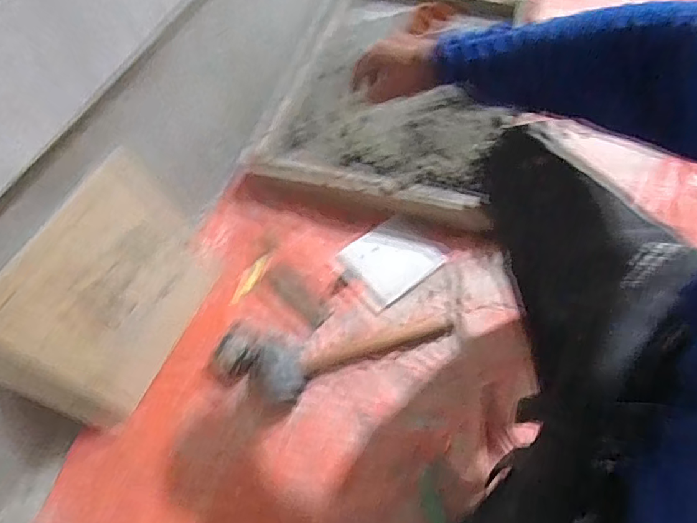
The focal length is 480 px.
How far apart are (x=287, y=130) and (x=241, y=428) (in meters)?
0.62

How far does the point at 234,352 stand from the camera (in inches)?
32.05

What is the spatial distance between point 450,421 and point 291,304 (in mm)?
349

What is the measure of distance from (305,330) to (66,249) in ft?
1.26

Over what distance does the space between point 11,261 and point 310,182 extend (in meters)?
0.49

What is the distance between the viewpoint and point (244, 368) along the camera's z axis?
0.81 meters

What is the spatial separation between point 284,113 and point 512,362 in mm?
699

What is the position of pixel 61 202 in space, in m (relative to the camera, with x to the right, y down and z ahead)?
(-0.371, -0.078, 0.669)

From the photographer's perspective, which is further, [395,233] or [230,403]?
[395,233]

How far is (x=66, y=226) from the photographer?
26.93 inches

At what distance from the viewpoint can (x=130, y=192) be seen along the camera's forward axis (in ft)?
2.53

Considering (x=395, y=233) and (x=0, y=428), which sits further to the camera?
(x=395, y=233)

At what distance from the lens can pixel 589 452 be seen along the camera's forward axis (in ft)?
1.51

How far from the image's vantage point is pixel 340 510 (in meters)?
0.72

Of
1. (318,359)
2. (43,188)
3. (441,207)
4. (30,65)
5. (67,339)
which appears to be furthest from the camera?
(441,207)

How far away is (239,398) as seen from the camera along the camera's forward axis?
2.663 ft

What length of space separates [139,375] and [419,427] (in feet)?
1.52

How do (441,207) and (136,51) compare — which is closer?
(136,51)

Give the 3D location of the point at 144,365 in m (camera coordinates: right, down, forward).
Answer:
(-0.333, 0.172, 0.833)

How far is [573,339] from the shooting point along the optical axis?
48.1cm

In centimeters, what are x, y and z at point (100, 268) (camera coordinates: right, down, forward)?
(-35.6, 1.0, 73.7)

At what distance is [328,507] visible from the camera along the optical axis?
72.6cm

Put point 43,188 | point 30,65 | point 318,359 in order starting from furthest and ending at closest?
point 318,359, point 43,188, point 30,65
